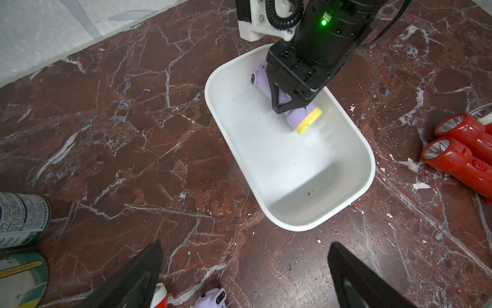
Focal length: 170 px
| the red flashlight near <444, 154> lateral displacement relative to the gripper | right by 294 mm |
| end effector advance needed to reach the red flashlight near <444, 154> | 162 mm |
